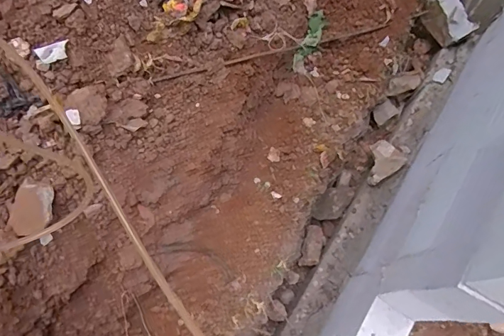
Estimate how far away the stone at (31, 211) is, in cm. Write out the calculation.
Edge pixels: (26, 179), (26, 235)
True span ≈ 12.6 cm
Span in the image = 235 − 179 = 56 px
Focal length ≈ 410 px
Depth = focal length × true span / span in the image = 410 × 12.6 / 56 = 92.2 cm
